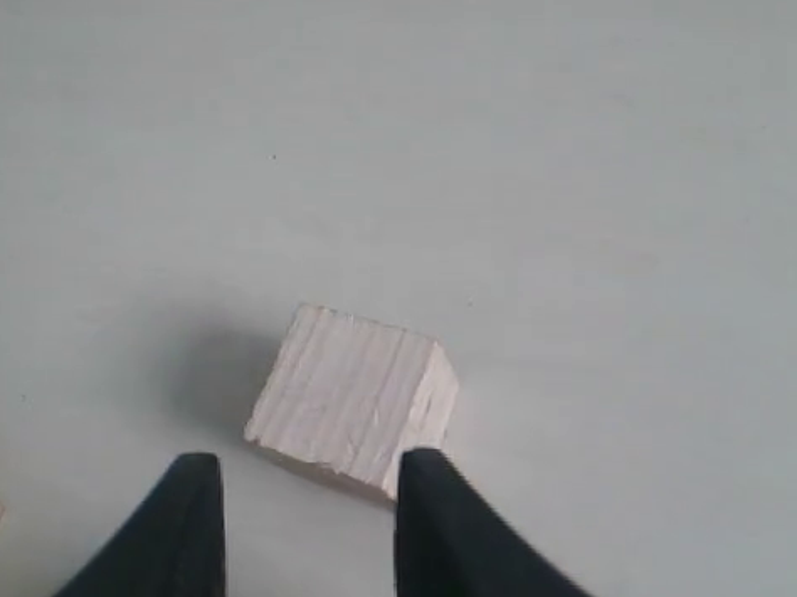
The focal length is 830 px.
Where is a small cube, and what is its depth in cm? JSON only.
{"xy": [360, 390], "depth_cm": 26.1}
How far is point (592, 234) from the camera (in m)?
0.310
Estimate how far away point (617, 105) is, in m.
0.330
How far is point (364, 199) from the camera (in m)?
0.349
